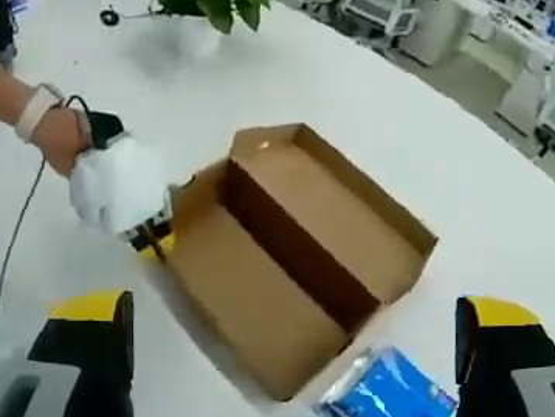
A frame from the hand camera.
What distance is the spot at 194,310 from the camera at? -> 41.0 centimeters.
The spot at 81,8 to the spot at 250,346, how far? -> 126.6 centimeters.
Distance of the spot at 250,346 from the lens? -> 39.1 centimeters.
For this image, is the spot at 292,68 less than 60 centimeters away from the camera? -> No.
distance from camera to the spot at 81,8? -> 90.6 centimeters.
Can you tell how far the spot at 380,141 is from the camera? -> 68.7 centimeters.
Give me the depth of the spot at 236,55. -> 81.6 centimeters.
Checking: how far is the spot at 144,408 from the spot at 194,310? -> 15.2 centimeters.
